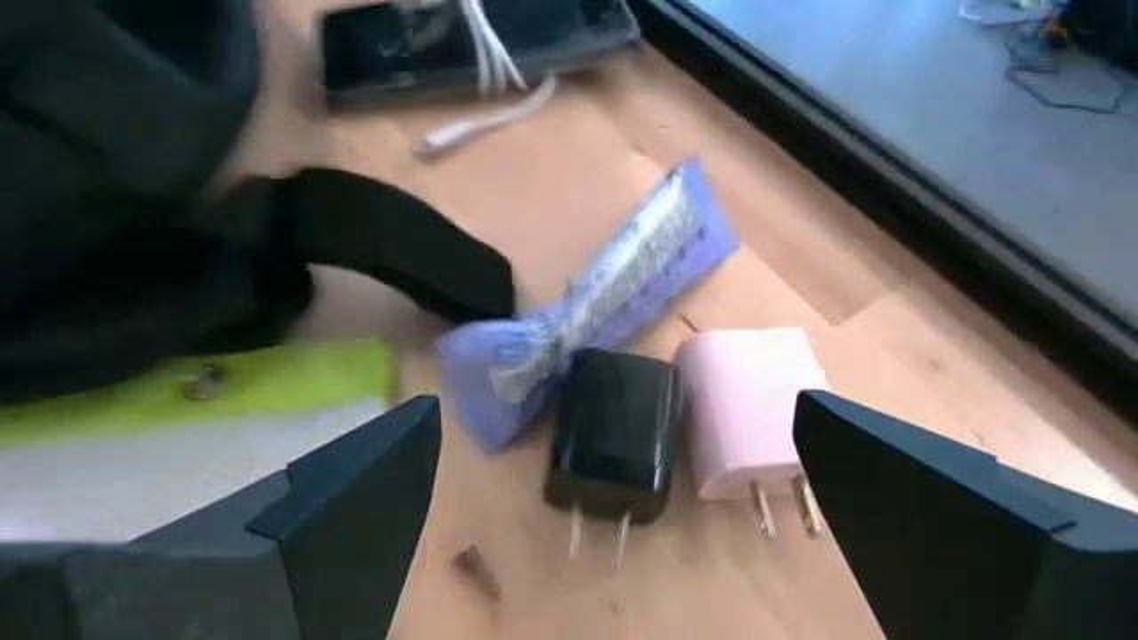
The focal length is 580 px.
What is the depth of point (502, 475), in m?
0.17
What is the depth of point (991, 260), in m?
0.21
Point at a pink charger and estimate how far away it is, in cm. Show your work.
Location: (747, 409)
Edge pixels: (749, 329), (756, 507)
Size in the image = √((756 - 749)² + (507 - 329)²) = 178 px
True size ≈ 5.1 cm
Depth = focal length × true size / size in the image = 580 × 5.1 / 178 = 16.6 cm
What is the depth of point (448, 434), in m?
0.18
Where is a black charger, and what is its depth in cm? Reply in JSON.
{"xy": [612, 427], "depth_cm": 15.2}
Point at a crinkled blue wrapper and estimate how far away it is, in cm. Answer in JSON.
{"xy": [596, 304], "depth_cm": 17.5}
